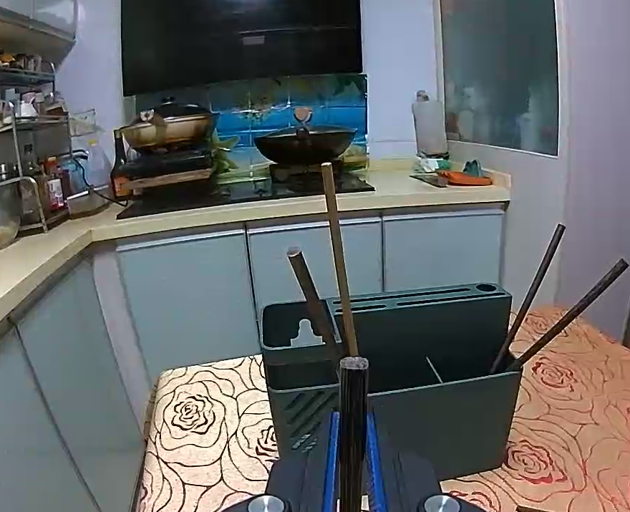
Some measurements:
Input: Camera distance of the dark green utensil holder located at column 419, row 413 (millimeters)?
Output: 326 mm.
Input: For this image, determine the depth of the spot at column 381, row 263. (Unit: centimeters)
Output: Looks like 122.9 cm.
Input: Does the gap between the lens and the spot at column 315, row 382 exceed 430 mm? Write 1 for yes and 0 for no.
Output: 0
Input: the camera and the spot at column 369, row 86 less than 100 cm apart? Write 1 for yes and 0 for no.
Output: 0
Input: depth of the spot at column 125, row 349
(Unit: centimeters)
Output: The depth is 121.1 cm.
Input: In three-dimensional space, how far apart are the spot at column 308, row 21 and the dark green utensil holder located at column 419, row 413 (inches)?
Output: Straight line: 57.1 in.
